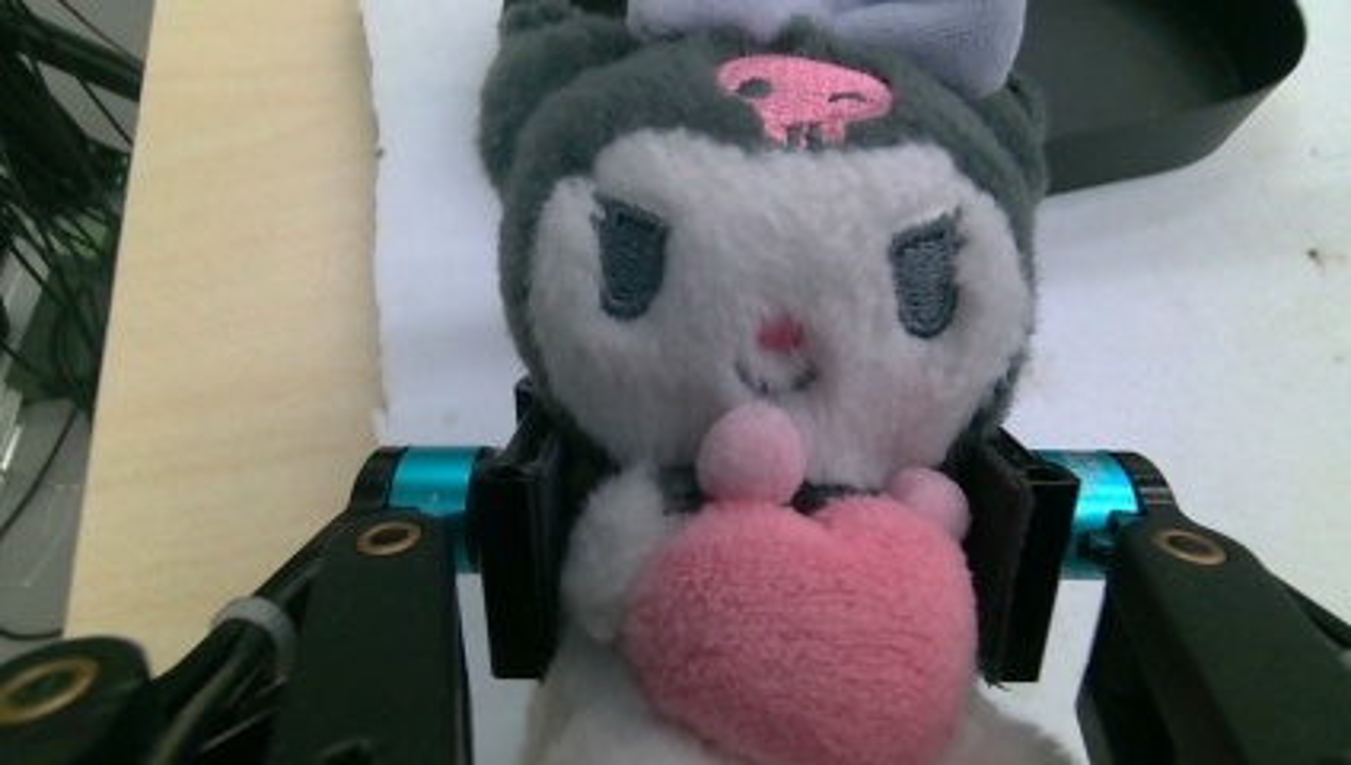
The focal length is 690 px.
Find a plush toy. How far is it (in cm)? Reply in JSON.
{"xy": [772, 199], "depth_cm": 6.6}
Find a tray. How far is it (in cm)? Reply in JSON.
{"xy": [1155, 71], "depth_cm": 28.0}
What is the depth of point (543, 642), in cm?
7.9
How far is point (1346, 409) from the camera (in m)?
0.206
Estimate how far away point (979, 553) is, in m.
0.082
